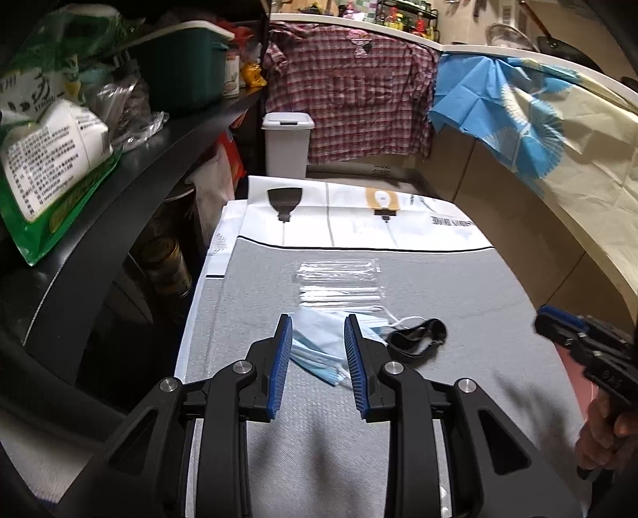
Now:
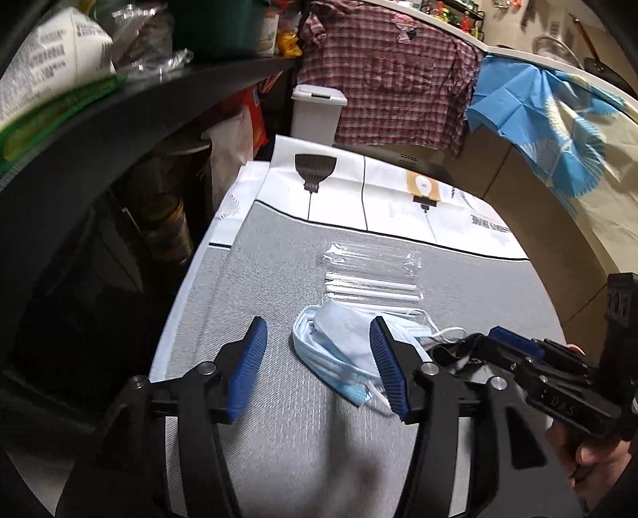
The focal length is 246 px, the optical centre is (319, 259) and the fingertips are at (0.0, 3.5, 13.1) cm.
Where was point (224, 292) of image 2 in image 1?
[223, 311]
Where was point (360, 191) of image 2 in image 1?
[325, 213]
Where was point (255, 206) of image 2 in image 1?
[238, 241]
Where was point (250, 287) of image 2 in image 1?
[241, 305]
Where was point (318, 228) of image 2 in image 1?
[291, 252]
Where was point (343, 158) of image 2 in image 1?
[307, 188]
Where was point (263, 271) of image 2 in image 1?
[250, 292]
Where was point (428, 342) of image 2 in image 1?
[389, 331]
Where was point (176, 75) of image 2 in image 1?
[158, 139]
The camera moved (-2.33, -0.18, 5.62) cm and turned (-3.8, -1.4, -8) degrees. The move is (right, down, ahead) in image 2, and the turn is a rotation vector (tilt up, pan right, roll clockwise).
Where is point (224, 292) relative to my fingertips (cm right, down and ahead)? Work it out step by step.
Match in image 1: (223, 311)
Lens distortion: too large to triangulate
Depth ≈ 17.2 cm
Right of the camera ≈ -7.0 cm
Down from the camera ≈ 2.4 cm
Offset = (right, down, depth) - fingertips = (-7.0, 2.4, 17.2) - (0.0, 3.5, 13.1) = (-7.0, -1.1, 4.1) cm
Would the fingertips close on that exact spot? no
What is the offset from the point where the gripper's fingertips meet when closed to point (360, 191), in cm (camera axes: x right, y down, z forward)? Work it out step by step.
Match in image 1: (325, 213)
Lens distortion: too large to triangulate
Depth ≈ 31.5 cm
Right of the camera ≈ 5.4 cm
Down from the camera ≈ -9.1 cm
Offset = (right, down, depth) - fingertips = (5.4, -9.1, 31.5) - (0.0, 3.5, 13.1) = (5.4, -12.6, 18.4) cm
Would the fingertips close on that exact spot? no
